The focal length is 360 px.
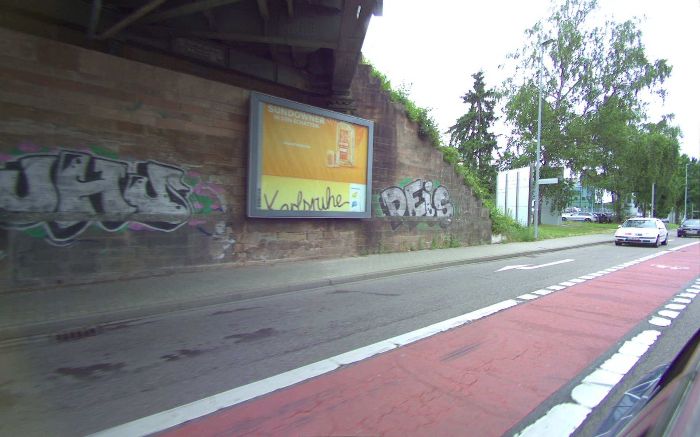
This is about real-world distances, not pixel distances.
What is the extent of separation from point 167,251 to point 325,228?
4083mm

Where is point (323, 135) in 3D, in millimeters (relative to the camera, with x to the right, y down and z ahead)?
(-581, -2029, 9687)

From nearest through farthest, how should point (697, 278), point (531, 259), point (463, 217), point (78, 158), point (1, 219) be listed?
point (1, 219) → point (78, 158) → point (697, 278) → point (531, 259) → point (463, 217)

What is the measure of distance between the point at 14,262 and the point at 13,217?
703mm

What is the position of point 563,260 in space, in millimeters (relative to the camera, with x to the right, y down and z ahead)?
(7094, 1456, 11750)

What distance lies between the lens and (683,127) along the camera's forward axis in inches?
1653

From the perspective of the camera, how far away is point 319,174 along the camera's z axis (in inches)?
379

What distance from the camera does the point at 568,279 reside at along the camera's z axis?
27.6 ft

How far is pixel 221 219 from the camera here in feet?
26.7

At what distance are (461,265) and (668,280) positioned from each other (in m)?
4.64

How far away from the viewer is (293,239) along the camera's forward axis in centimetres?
939

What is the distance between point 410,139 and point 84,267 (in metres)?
9.74

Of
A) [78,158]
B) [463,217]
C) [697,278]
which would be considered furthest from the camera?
[463,217]

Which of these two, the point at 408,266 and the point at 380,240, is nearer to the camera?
the point at 408,266

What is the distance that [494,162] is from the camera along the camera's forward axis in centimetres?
3234

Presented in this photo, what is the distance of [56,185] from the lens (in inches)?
248

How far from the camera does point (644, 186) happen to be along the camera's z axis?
4187 centimetres

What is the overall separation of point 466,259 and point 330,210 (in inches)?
178

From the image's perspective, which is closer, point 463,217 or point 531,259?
point 531,259

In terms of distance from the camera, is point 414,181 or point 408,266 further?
point 414,181

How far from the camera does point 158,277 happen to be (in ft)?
23.3

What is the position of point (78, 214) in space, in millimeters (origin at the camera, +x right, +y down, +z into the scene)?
(-4792, -1, 6492)

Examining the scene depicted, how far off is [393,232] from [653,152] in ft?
80.5
